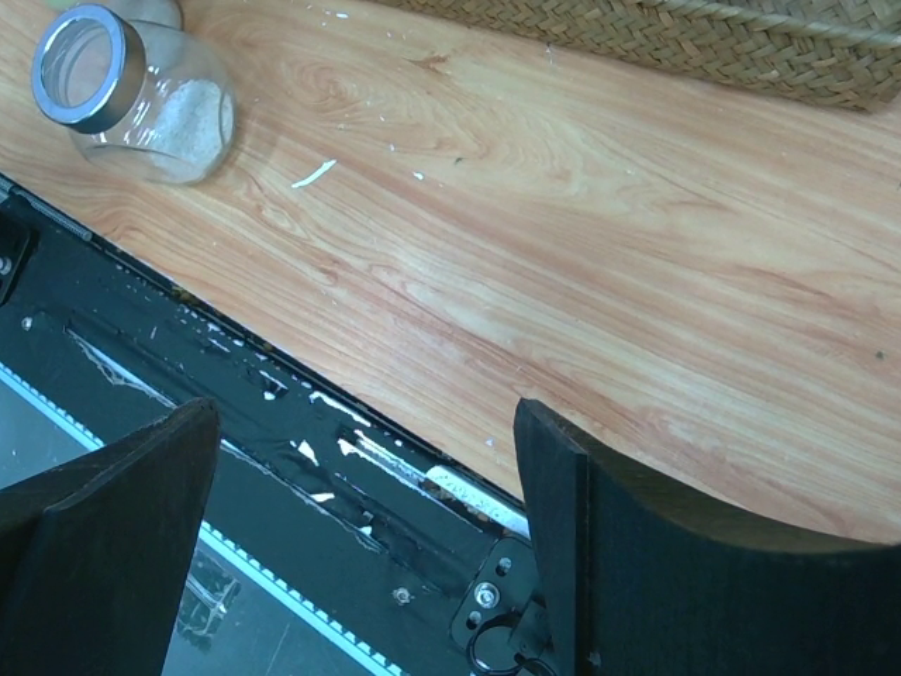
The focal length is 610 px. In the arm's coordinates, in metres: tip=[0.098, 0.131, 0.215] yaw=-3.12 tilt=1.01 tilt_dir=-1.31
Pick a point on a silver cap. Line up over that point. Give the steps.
Silver cap: pixel (89, 31)
Where the gripper would land: (505, 403)
Error right in the image ≈ -0.209 m
Error up in the image ≈ 0.205 m
Image right, in the arm's axes = (cos(yaw), sin(yaw)) = (cos(-3.12), sin(-3.12)) = (-1.000, -0.022)
Image up, in the arm's axes = (-sin(yaw), cos(yaw)) = (0.022, -1.000)
Move = error right × image right + error up × image up = -0.209 × (-1.000, -0.022) + 0.205 × (0.022, -1.000) = (0.214, -0.200) m
Target = tip + move = (0.098, 0.131) + (0.214, -0.200) = (0.312, -0.069) m
Distance to move = √(0.214² + (-0.200)²) = 0.293 m
Already lined up (within 0.02 m)? 0.293 ≥ 0.02, so no
